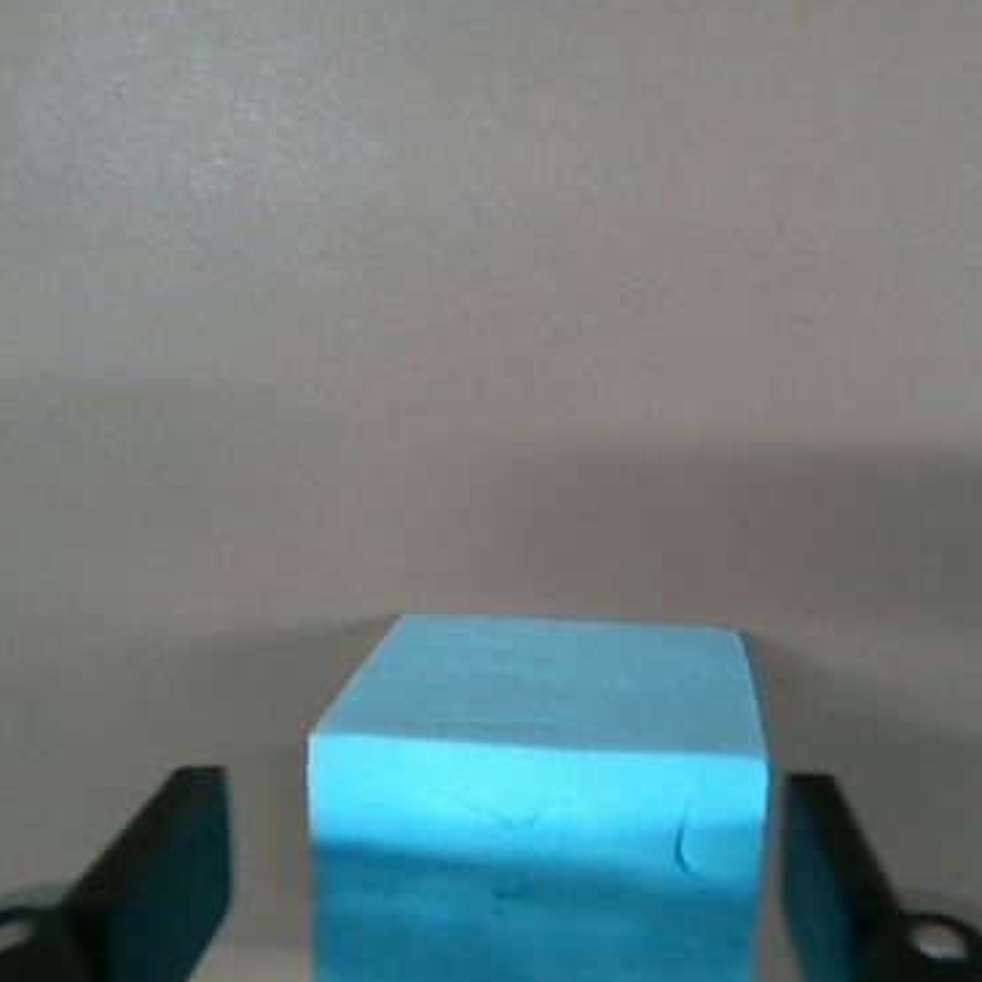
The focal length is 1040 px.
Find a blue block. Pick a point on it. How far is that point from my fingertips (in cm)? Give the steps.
Where the fingertips would meet: pixel (515, 804), depth ≈ 16.4 cm
Blue block: pixel (537, 795), depth ≈ 13.5 cm
Ahead = object depth - fingertip depth = 13.5 - 16.4 = -2.9 cm
Right of the fingertips ≈ 0.5 cm
Down from the fingertips ≈ -1.1 cm
Total distance = sqrt(ahead^2 + right^2 + down^2) = sqrt((-2.9)^2 + 0.5^2 + (-1.1)^2) = 3.1 cm
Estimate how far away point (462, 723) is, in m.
0.143
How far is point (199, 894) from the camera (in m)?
0.140
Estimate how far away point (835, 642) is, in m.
0.192
